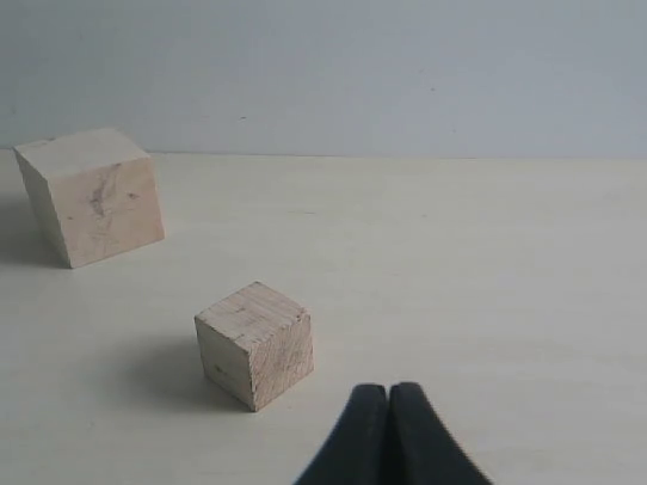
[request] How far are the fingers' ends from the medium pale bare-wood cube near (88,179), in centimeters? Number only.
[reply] 41.2
